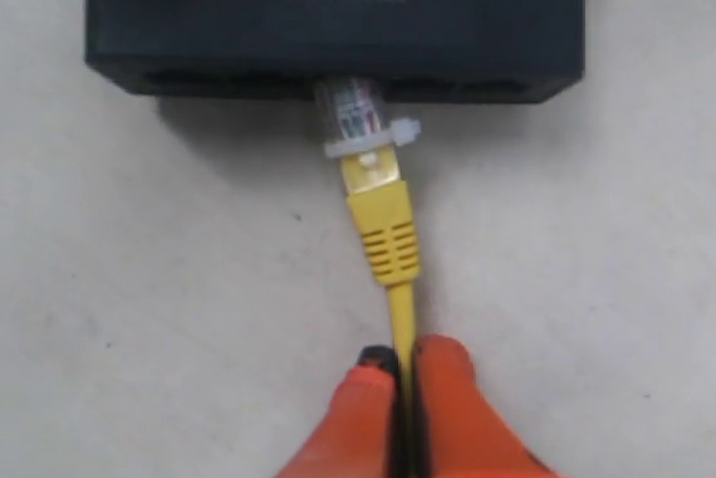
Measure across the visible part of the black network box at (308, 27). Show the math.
Physical span ≈ 8.0 cm
Opposite edges: (84, 27), (584, 27)
Apparent span = 584 − 84 = 500 px
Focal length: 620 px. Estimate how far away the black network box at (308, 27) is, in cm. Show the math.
Depth = focal length × physical span ÷ apparent span = 620 × 8.0 ÷ 500 = 9.9 cm
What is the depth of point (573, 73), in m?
0.10
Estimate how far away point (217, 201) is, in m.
0.13
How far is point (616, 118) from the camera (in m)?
0.14
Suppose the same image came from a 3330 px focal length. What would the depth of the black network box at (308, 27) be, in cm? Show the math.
Depth = focal length × physical span ÷ apparent span = 3330 × 8.0 ÷ 500 = 53.3 cm
